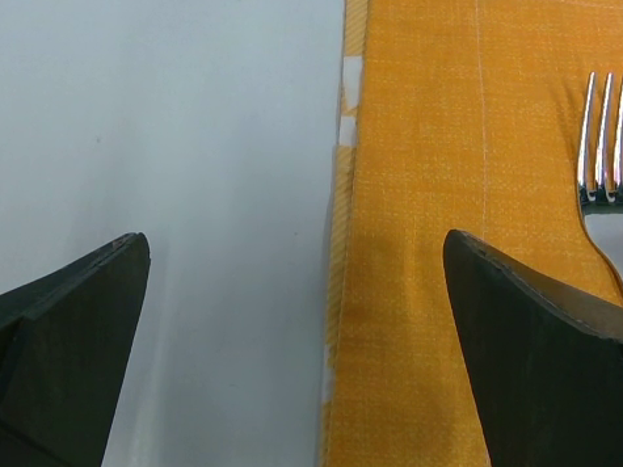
Operator question: is the cloth at pixel (497, 9) on the right of the gripper? Answer yes or no.
yes

Moving forward 16 cm along where it's aimed, does the hand stay short of the cloth at pixel (497, 9)? Answer yes or no.
no

